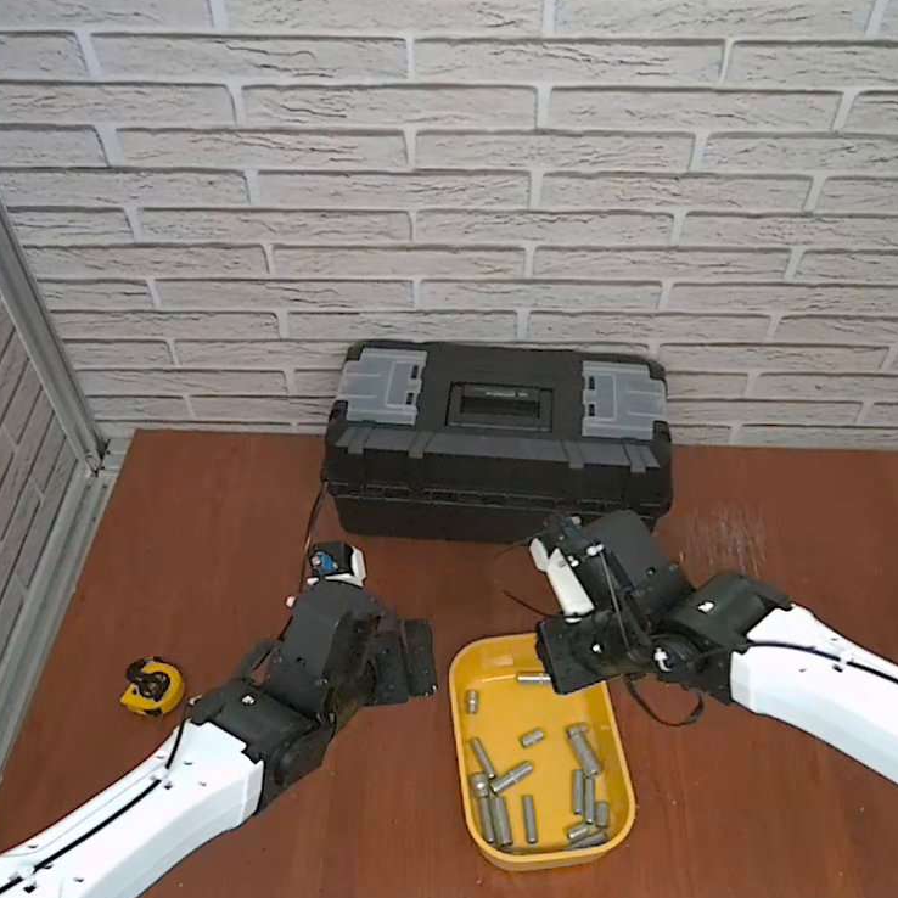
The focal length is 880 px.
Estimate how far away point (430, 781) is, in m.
0.928
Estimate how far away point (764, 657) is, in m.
0.556
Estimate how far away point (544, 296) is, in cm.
108.7
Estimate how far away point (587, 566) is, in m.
0.661
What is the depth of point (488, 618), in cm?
106.4
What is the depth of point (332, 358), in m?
1.148
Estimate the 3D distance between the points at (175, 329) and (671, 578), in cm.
76.5
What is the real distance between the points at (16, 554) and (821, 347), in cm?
105.6
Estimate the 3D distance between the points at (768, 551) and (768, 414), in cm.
22.0
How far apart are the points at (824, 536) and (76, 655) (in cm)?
93.7
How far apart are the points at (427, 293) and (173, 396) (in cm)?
39.0
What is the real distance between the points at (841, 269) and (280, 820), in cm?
89.9
